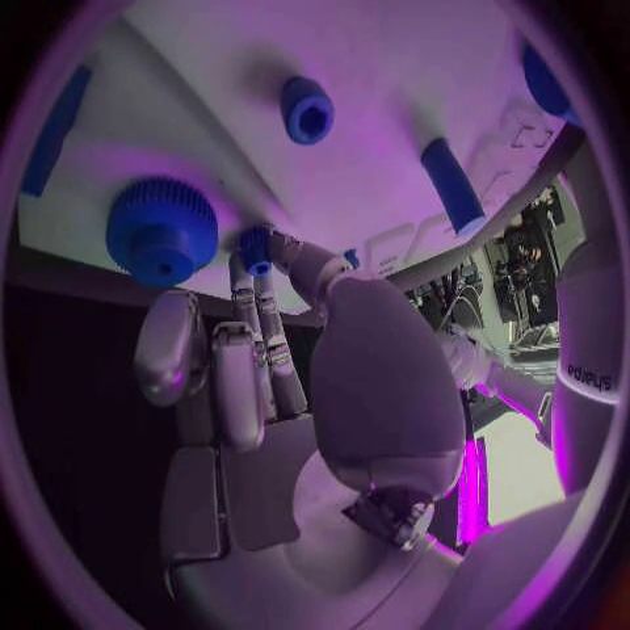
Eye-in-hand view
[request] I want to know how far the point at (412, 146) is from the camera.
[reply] Looking through the camera, the point at (412, 146) is about 7.2 cm away.
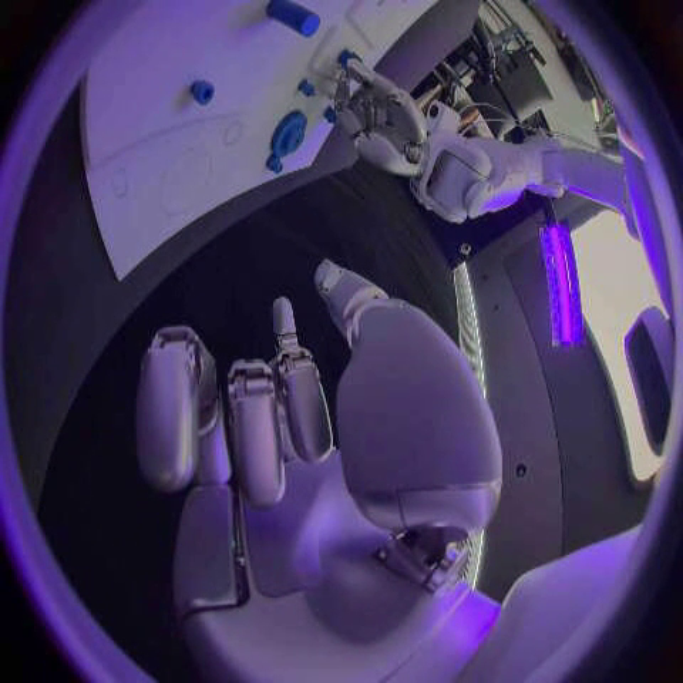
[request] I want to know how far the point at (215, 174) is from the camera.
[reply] Looking through the camera, the point at (215, 174) is about 15.4 cm away.
